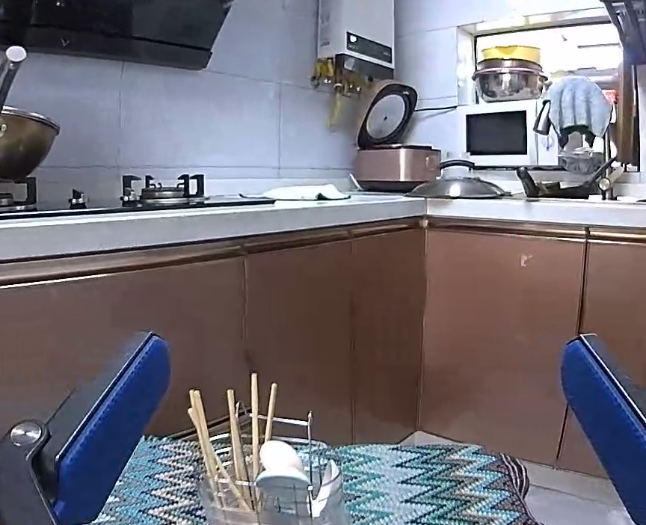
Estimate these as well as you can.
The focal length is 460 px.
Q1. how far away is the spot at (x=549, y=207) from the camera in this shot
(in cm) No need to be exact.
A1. 99 centimetres or so.

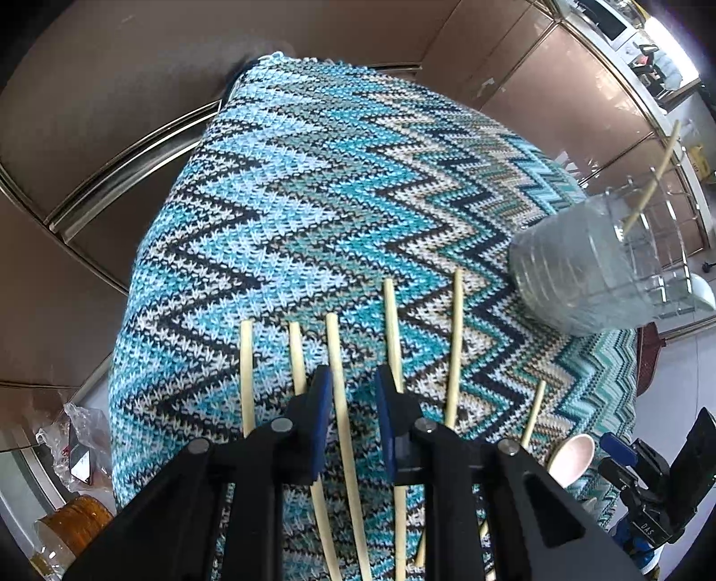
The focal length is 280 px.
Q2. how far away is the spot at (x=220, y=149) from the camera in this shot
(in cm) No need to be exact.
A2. 14 centimetres or so.

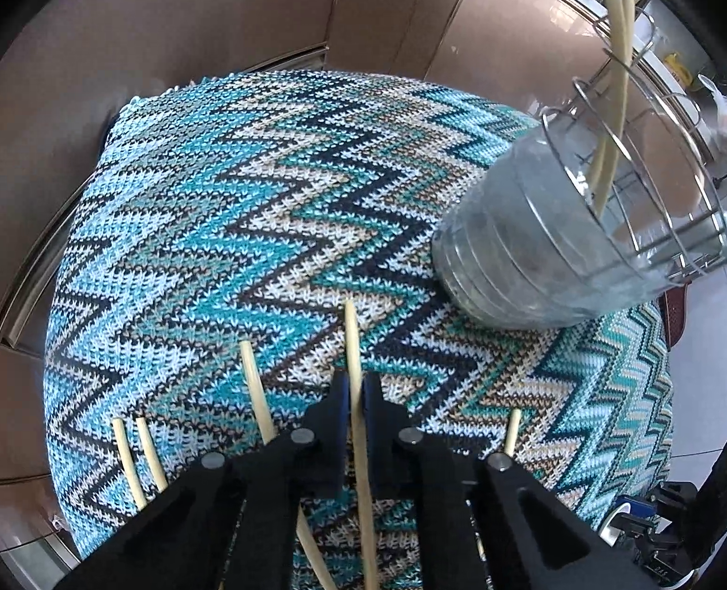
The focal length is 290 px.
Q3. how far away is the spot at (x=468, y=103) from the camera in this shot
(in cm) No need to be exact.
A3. 22 centimetres or so.

